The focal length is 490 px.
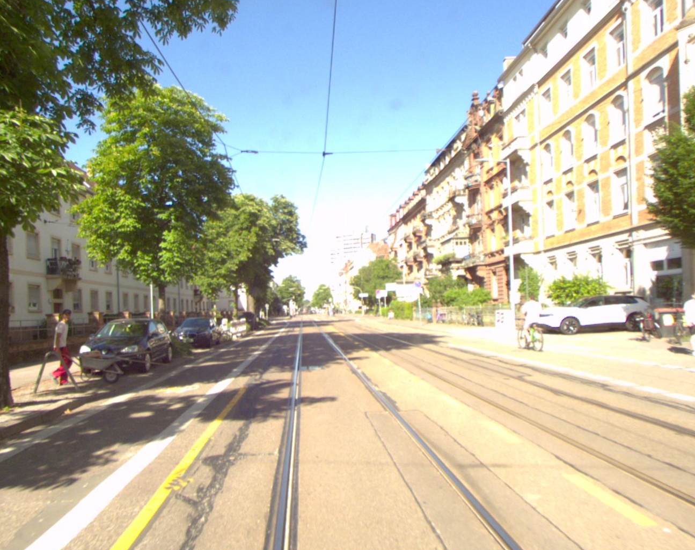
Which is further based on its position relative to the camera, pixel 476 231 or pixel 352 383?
pixel 476 231

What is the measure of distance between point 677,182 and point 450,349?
8.86m

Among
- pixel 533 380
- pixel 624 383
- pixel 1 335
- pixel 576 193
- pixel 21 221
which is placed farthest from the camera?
pixel 576 193

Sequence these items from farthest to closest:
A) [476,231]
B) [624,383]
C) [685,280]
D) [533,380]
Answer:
[476,231], [685,280], [533,380], [624,383]

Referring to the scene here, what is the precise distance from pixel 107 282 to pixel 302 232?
1986cm

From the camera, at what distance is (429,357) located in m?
15.0

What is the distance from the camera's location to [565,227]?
32954mm

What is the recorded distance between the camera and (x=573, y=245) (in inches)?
1261

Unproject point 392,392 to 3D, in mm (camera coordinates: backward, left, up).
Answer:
(-9255, -816, -2243)

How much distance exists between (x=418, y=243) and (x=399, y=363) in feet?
200

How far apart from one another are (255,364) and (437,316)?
28617 mm

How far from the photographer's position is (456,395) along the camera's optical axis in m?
8.83

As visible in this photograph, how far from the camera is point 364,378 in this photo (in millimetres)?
10929

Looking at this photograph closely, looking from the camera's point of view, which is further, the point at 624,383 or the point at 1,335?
the point at 624,383

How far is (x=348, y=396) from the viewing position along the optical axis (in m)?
8.96

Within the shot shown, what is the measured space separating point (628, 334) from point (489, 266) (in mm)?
24940

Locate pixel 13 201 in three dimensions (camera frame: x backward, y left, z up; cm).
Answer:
(-668, 480, 105)

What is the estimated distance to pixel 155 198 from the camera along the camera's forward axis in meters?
17.3

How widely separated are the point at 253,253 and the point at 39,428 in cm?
3051

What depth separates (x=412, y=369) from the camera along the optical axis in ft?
40.7

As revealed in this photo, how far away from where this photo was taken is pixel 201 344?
847 inches

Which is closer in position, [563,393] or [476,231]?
[563,393]

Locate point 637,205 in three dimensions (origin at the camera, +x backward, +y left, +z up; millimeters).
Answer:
(-26111, -14224, 3286)
